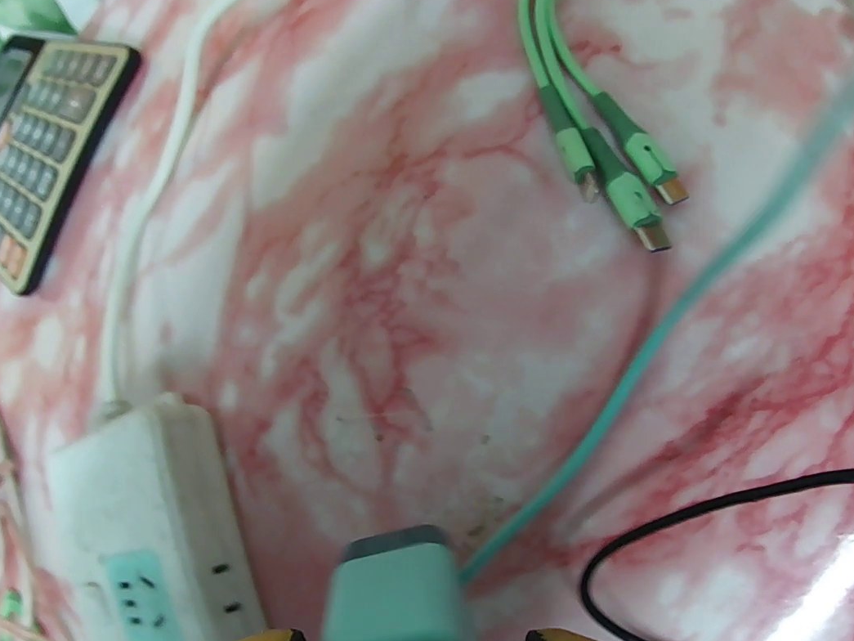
- To make the teal plug near [400, 616] as far from the camera as the white power strip near [152, 517], which way would the teal plug near [400, 616] need to move, away from the camera or toward the camera?
A. toward the camera B. away from the camera
- B
- Working leftmost-first in the camera view, which should be grasped before the other, the white power strip near [152, 517] or the teal plug near [400, 616]?
A. the teal plug B. the white power strip
- B
- Which way does the white power strip near [152, 517] slide in the picture if it's pulled toward the teal plug near [400, 616], left or right?
A. right B. left
- A
